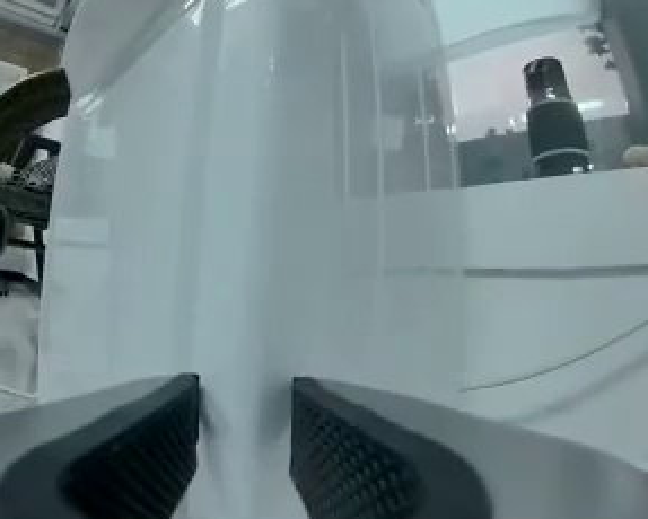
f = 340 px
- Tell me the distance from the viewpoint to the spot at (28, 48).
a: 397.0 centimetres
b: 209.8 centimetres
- b
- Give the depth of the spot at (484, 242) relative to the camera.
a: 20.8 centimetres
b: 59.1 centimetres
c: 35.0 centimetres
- c
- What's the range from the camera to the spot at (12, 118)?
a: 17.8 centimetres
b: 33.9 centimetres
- b
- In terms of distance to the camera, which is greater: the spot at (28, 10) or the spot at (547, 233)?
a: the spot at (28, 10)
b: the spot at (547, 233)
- a
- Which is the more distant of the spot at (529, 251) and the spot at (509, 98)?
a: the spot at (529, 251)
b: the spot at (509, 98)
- b
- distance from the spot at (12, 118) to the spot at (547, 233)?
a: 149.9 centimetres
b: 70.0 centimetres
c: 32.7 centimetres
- b
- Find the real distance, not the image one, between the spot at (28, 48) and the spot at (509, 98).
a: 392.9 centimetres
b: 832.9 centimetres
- a
